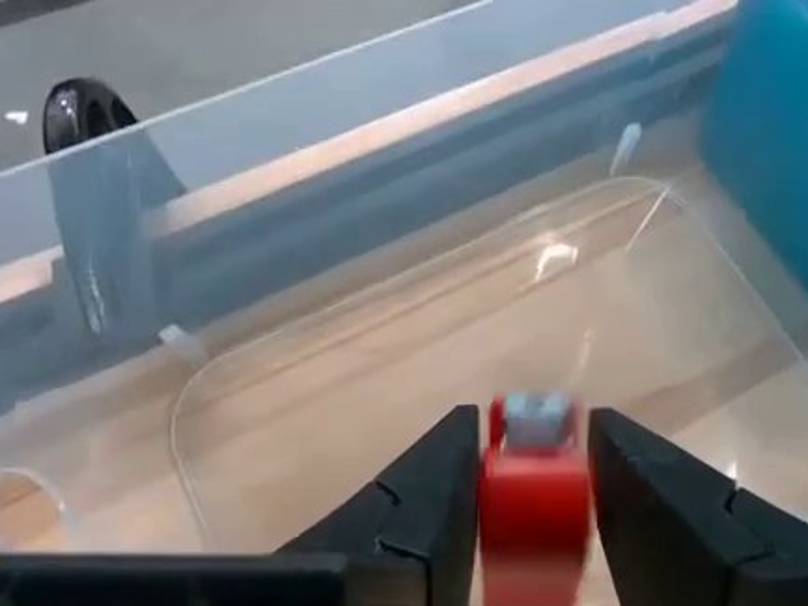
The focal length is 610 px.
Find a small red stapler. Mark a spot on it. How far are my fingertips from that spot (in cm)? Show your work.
Where the fingertips would meet: at (538, 447), depth ≈ 11.0 cm
Small red stapler: at (532, 508), depth ≈ 8.8 cm
Forward = object depth - fingertip depth = 8.8 - 11.0 = -2.2 cm
Right of the fingertips ≈ -0.3 cm
Down from the fingertips ≈ 0.5 cm
Distance = sqrt(forward^2 + right^2 + down^2) = sqrt((-2.2)^2 + (-0.3)^2 + 0.5^2) = 2.3 cm
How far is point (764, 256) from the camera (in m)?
0.20
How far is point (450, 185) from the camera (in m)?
0.19
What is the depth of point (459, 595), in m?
0.08
